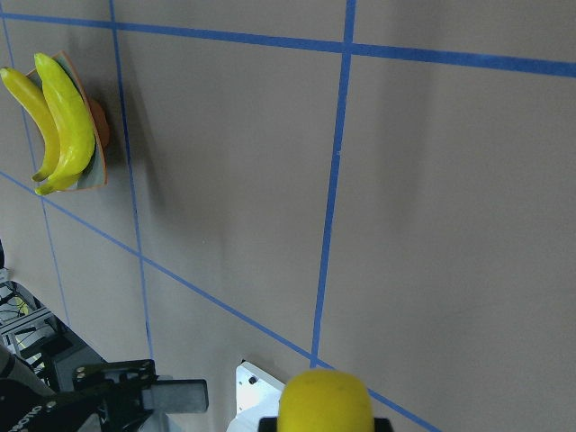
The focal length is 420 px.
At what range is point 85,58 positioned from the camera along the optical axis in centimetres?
68.5

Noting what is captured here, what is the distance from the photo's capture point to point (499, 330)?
389 mm

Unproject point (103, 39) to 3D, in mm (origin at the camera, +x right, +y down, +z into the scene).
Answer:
(-286, -271, 640)

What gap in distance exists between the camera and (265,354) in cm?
62.8

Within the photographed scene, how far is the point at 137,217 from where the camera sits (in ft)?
2.439

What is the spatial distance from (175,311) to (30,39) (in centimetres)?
58.7

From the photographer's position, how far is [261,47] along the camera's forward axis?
45.9 cm

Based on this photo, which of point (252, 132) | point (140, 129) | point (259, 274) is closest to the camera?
point (252, 132)

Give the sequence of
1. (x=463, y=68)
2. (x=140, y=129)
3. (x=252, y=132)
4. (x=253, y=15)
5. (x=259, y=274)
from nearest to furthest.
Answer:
(x=463, y=68) < (x=253, y=15) < (x=252, y=132) < (x=259, y=274) < (x=140, y=129)

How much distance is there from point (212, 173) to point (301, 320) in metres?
0.235

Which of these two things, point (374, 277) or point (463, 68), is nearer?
point (463, 68)

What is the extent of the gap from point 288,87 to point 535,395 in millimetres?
390

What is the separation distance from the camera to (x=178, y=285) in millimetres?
728

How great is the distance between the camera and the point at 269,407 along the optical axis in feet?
2.068

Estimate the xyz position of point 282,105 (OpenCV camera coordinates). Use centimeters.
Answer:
(-0.7, -12.2, 46.5)

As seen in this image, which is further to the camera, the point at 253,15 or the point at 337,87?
the point at 253,15

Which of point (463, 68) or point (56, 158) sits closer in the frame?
point (463, 68)

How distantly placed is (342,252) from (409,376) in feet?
0.524

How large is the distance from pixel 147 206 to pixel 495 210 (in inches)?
21.62

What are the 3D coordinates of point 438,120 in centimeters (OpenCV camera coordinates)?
(13.2, -8.3, 36.4)

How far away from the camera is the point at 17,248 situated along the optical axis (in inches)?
49.55

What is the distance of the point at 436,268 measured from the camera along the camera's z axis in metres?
0.409

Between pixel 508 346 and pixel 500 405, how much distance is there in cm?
7.0
